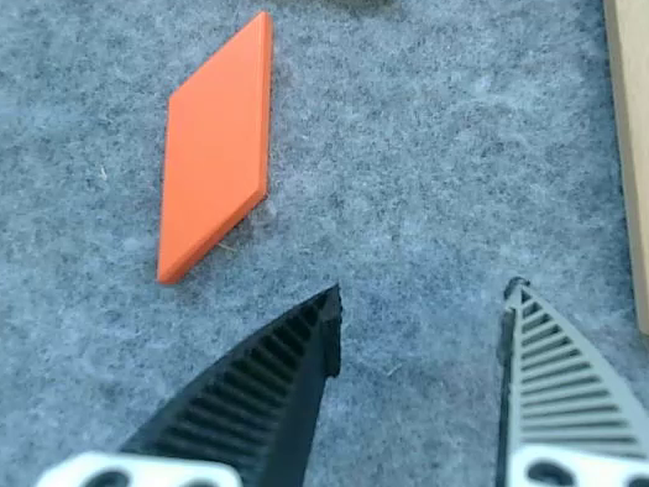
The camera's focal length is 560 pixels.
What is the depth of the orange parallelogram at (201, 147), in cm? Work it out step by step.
True span: about 2.7 cm
Edge pixels: (164, 145), (268, 151)
Span in the image = sqrt((268 - 164)^2 + (151 - 145)^2) = 104 px
Depth = focal length * true span / span in the image = 560 * 2.7 / 104 = 14.5 cm
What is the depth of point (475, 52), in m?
0.144
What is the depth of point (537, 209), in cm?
13.6
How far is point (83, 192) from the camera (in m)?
0.152
